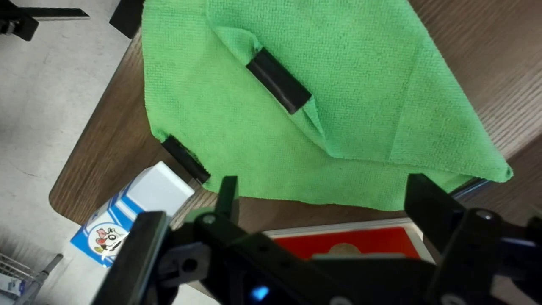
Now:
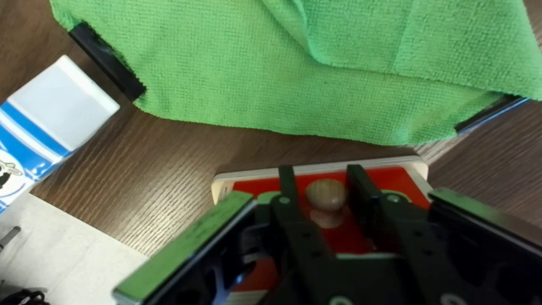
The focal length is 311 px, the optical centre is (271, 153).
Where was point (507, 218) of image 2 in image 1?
on the gripper
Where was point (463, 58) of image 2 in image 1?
[440, 152]
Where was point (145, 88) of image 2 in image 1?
[209, 175]
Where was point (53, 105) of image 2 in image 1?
[153, 195]
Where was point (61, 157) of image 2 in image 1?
hidden
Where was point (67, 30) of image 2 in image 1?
[161, 142]
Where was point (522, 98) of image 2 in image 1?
[487, 180]
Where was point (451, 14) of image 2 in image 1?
[428, 124]
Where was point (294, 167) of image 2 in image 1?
[319, 227]
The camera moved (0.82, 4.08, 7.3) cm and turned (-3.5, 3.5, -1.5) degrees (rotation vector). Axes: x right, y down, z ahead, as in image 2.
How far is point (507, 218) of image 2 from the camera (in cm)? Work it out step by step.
Match in image 1: it moves with the camera, so can't triangulate
Depth by eye ≈ 11.1 cm
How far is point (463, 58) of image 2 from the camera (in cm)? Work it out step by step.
Match in image 1: (440, 152)
Lens distortion: small
With the camera's turn undone = (440, 152) rotated by (3.5, -3.5, 1.5) degrees = (417, 137)
Parallax in y = 137 − 58 = 79 px
Pixels from centre = 137 − 153 = -16 px
Depth = (focal length × move down − pixels from centre × move ahead) / parallax = (311 × 4.08 − (-16) × 7.3) / 79 = (1268.88 − (-116.8)) / 79 = 1385.68 / 79 = 17.5 cm
